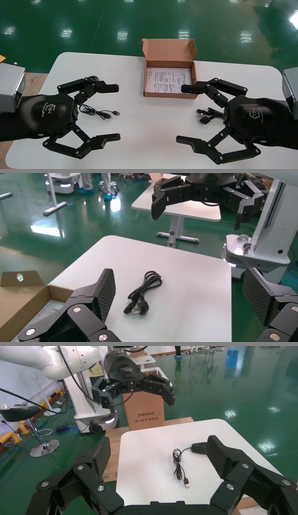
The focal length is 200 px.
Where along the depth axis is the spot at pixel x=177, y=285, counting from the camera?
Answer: 28.1 in
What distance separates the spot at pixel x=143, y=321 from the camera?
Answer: 22.8 in
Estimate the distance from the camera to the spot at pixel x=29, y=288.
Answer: 23.8 in
